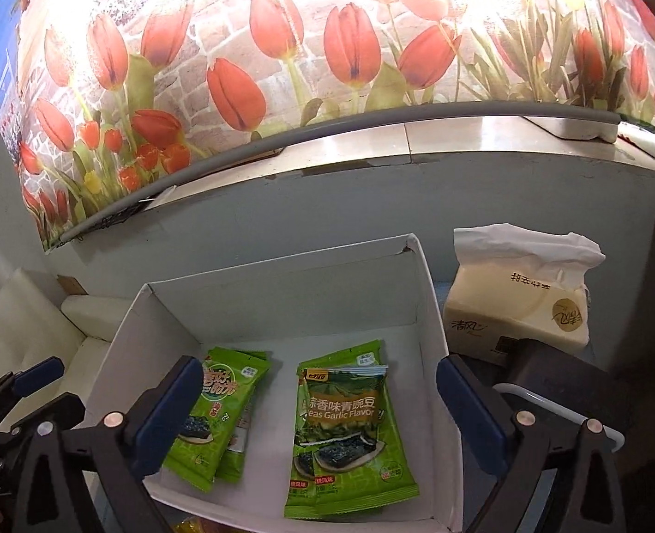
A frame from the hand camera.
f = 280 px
### So how far away from us is the tissue pack at <520, 299> in this picture (centimetres)? Just the number.
18.8

### Is the white cardboard box at <275, 299> at a shallower depth than the point at <112, 331>?
yes

### Of the point at <236, 43> and the point at <97, 149>, which one is farther from the camera?
point at <97, 149>

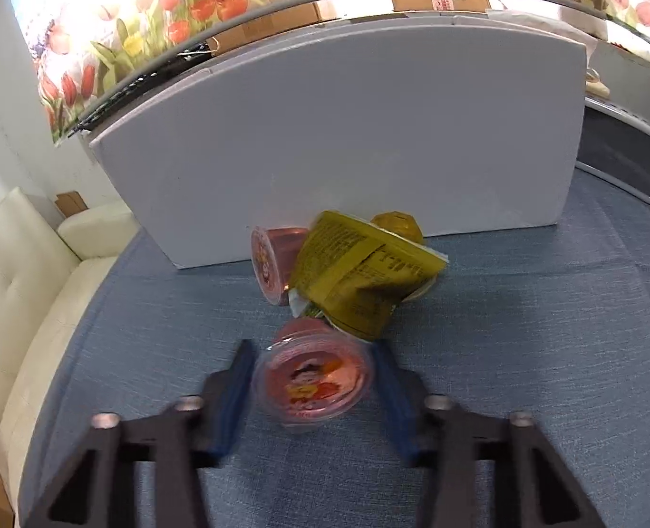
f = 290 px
### So how far away from us is the white cardboard box at <341, 134> in this picture (centimetres)? Just the number.
12.6

### Is the worktop at <531, 362> at a shallower depth than the point at <178, 211>?
yes

### Of the point at <181, 122> and the point at <86, 281>, which one is farther from the camera?
point at <86, 281>

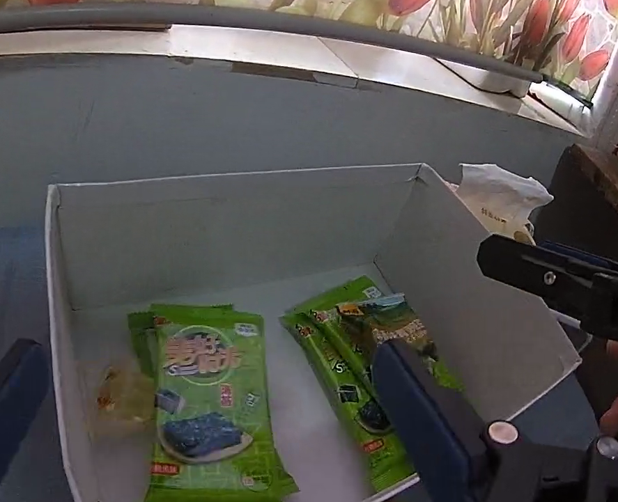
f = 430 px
### So how far away from us is the white cardboard box at <235, 229> in this picture (centimetres)? Just the number.
29.6

### Is the point at <490, 299> at a shallower depth than the pale wrapped snack at <120, 399>?
no

### Of the point at <568, 225> and the point at <161, 58>, which one is farther from the camera?
point at <568, 225>

